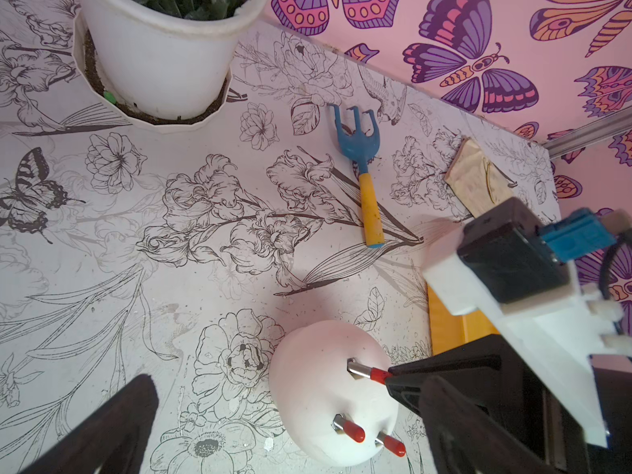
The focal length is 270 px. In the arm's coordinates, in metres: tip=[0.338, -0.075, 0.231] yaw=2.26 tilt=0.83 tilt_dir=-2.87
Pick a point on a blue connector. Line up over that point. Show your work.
Blue connector: at (576, 236)
Spot straight below the gripper: (207, 342)
Gap right in the image ≈ 0.094 m
Gap up in the image ≈ 0.050 m
Image right, in the arm's axes = (cos(yaw), sin(yaw)) = (cos(2.26), sin(2.26)) = (-0.636, 0.772)
Image up, in the arm's axes = (-sin(yaw), cos(yaw)) = (-0.772, -0.636)
Move = gap right · image right + gap up · image up = 0.094 · (-0.636, 0.772) + 0.050 · (-0.772, -0.636) = (-0.098, 0.041) m
Goal = tip + move = (0.338, -0.075) + (-0.098, 0.041) = (0.240, -0.034) m
Length of the move = √((-0.098)² + 0.041²) = 0.106 m
Lined up before the move (within 0.02 m)? 0.106 ≥ 0.02, so no
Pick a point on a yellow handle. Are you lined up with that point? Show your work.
Yellow handle: at (372, 217)
Spot straight below the gripper: (207, 342)
Gap right in the image ≈ 0.211 m
Gap up in the image ≈ 0.152 m
Image right, in the arm's axes = (cos(yaw), sin(yaw)) = (cos(2.26), sin(2.26)) = (-0.636, 0.772)
Image up, in the arm's axes = (-sin(yaw), cos(yaw)) = (-0.772, -0.636)
Move = gap right · image right + gap up · image up = 0.211 · (-0.636, 0.772) + 0.152 · (-0.772, -0.636) = (-0.252, 0.066) m
Goal = tip + move = (0.338, -0.075) + (-0.252, 0.066) = (0.086, -0.009) m
Length of the move = √((-0.252)² + 0.066²) = 0.260 m
Lined up (within 0.02 m)? 0.260 ≥ 0.02, so no
